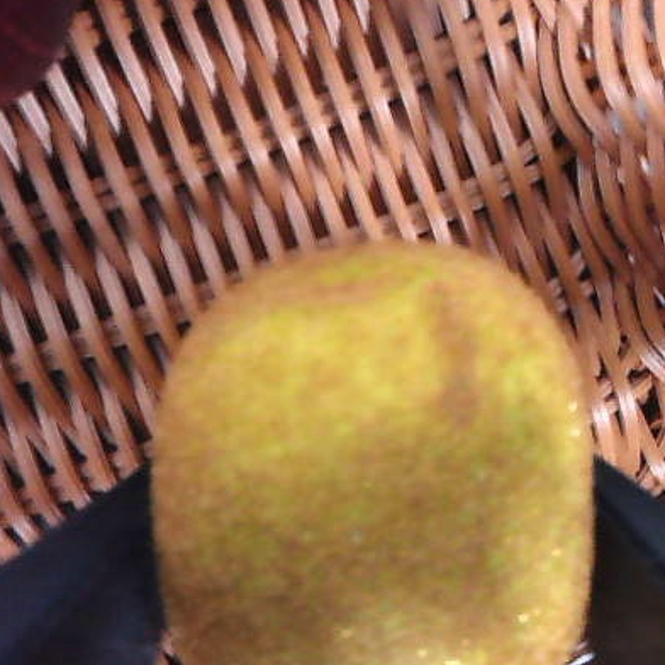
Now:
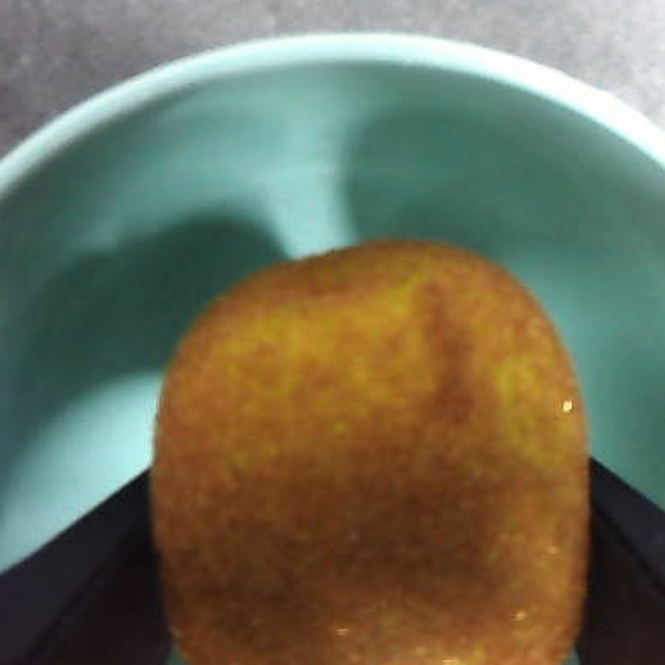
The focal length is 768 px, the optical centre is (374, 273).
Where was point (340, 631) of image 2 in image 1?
moved
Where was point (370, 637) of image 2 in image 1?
moved
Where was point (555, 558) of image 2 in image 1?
moved
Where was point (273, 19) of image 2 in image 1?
out of view
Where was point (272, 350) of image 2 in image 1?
moved
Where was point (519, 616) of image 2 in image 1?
moved
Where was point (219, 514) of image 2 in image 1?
moved
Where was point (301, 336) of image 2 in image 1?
moved
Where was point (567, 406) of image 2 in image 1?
moved
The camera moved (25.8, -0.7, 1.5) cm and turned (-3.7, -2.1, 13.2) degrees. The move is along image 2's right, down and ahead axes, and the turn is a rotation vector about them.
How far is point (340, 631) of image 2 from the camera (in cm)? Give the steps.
In image 1: it moved, so can't triangulate
Depth ≈ 8.3 cm
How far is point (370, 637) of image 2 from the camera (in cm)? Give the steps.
In image 1: it moved, so can't triangulate
Depth ≈ 8.3 cm
